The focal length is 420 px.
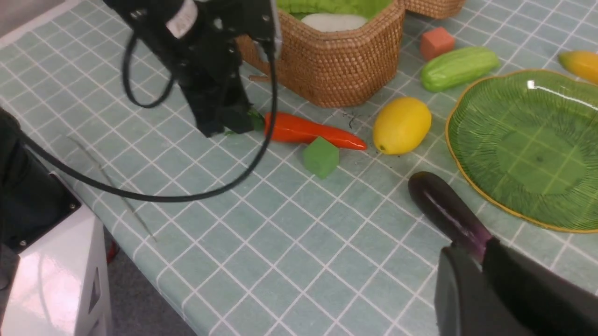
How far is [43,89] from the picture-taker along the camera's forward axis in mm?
706

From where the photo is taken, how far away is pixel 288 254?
1.662 ft

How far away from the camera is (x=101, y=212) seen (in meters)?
0.560

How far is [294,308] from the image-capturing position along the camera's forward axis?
1.545 ft

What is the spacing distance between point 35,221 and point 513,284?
586mm

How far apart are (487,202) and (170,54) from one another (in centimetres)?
39.8

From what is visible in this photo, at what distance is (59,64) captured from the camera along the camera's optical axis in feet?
2.423

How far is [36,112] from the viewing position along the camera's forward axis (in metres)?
0.676

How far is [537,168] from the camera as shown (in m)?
0.550

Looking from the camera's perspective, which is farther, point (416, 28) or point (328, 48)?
point (416, 28)

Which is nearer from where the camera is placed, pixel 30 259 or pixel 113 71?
pixel 30 259

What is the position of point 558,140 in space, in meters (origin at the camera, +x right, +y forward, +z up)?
(0.336, 0.572, 0.047)

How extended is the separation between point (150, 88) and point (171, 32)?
1.204 feet

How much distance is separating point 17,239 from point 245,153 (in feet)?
0.996

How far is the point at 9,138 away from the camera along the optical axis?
18.69 inches

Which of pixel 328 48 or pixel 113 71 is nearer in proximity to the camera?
pixel 328 48

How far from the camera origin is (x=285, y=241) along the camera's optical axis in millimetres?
517

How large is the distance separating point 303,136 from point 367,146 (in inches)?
3.57

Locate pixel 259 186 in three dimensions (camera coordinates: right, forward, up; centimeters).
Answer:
(-6.5, 56.3, -1.5)

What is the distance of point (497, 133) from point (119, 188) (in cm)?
52.3

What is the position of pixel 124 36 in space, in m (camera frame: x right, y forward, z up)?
(-0.331, 0.771, 0.252)
